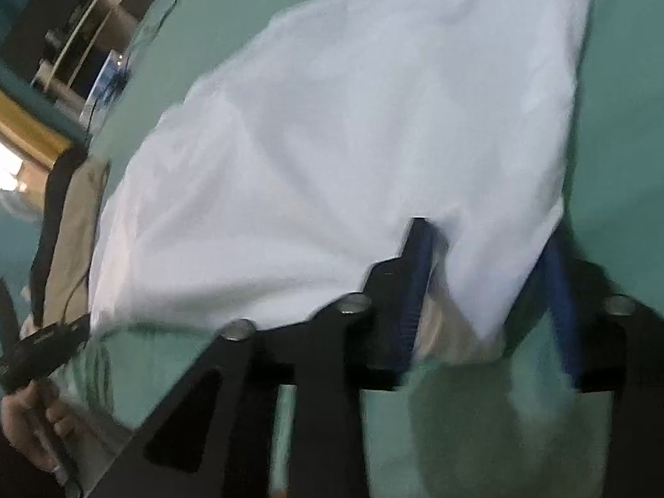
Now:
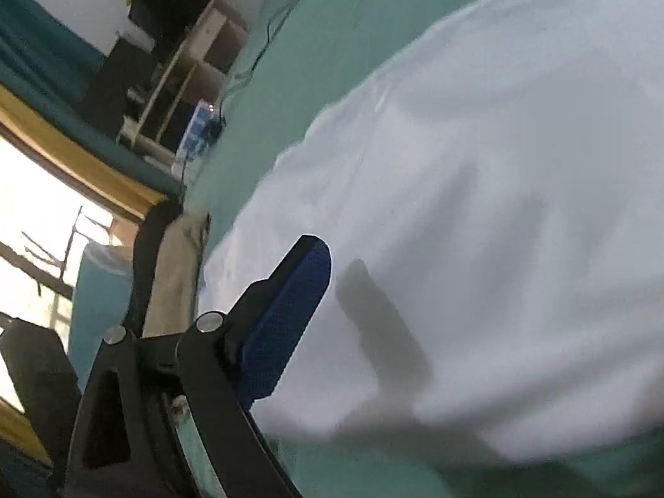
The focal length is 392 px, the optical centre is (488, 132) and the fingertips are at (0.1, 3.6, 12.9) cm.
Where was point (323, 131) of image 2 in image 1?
[195, 98]
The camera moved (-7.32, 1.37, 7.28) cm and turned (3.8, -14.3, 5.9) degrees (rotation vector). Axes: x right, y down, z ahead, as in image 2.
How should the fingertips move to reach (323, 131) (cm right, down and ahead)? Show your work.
Match in image 1: (195, 98)
Lens distortion: too large to triangulate
Depth by eye ≈ 28.6 cm
Right of the camera ≈ -12.8 cm
Down from the camera ≈ -0.1 cm
From the fingertips = (right, down, depth) - fingertips = (-12.8, -0.1, 28.6) - (0.1, 3.6, 12.9) = (-12.9, -3.7, 15.7) cm
Between the fingers? no
